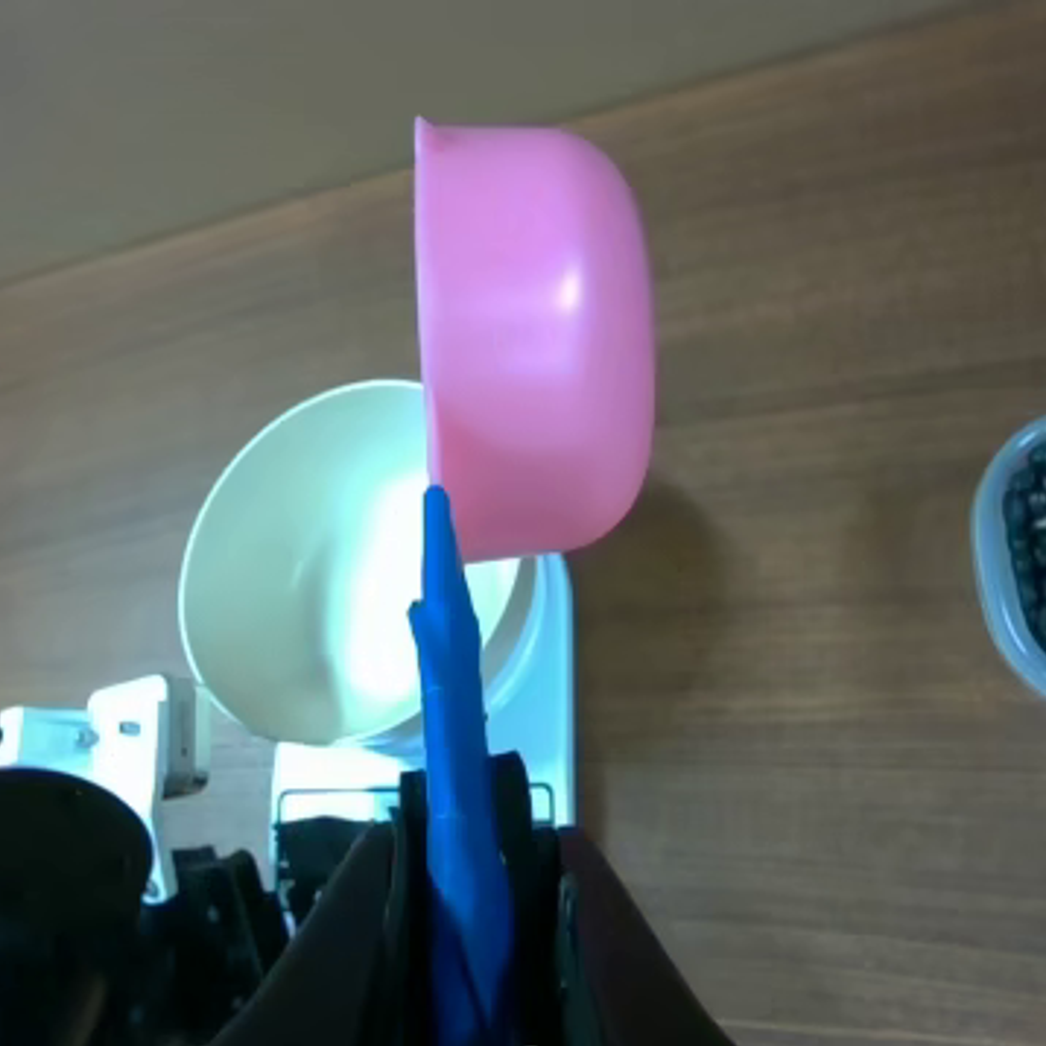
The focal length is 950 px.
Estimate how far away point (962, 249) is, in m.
0.459
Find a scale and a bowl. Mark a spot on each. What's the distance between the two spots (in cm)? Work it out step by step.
Scale: pixel (331, 784), depth ~ 45.4 cm
Bowl: pixel (299, 571), depth ~ 47.4 cm
Offset across the image ~ 10.3 cm
Depth offset = 47.4 - 45.4 = 2.0 cm
Straight-line distance = sqrt(offset across the image**2 + depth offset**2) = sqrt(10.3**2 + 2.0**2) = 10.5 cm
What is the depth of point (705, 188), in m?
0.534
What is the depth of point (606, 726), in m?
0.437
